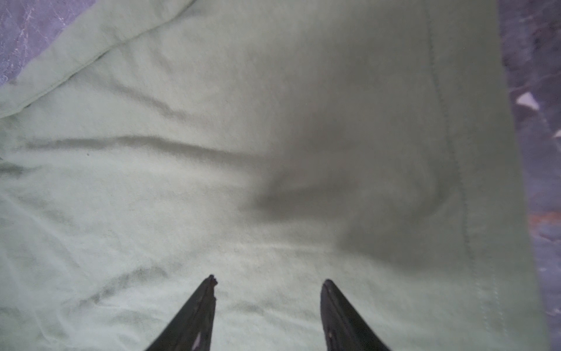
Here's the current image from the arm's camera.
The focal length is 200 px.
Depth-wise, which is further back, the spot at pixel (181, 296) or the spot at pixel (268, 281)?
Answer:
The spot at pixel (181, 296)
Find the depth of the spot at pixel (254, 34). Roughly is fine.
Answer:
11 cm
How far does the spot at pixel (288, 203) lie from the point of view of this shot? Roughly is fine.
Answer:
12 cm
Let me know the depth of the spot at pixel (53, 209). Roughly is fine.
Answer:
19 cm
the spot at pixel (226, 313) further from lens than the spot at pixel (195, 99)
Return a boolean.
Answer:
True
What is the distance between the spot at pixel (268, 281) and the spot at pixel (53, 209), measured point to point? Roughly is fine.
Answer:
22 cm
